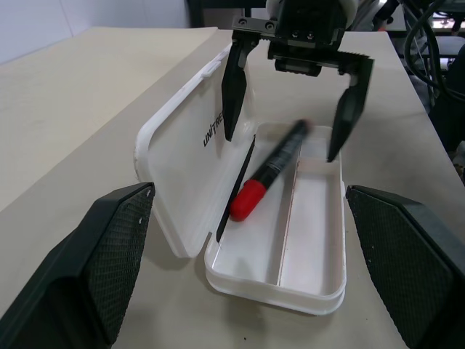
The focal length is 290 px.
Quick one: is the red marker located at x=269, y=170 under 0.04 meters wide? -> Yes
